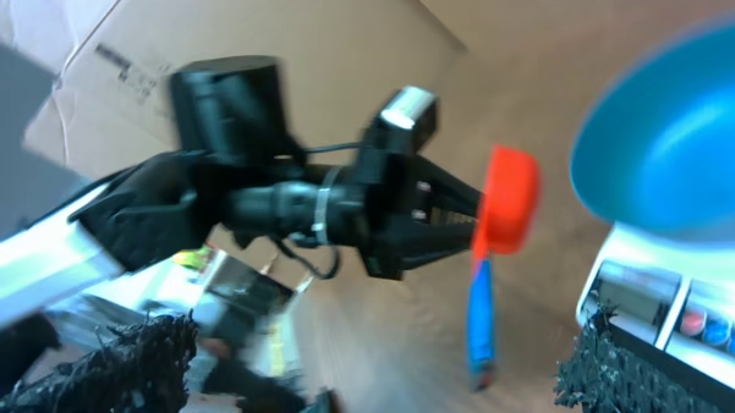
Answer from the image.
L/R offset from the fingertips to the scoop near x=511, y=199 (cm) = 6.4 to the right
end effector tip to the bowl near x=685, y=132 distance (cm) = 34.8
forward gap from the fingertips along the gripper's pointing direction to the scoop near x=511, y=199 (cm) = 11.7
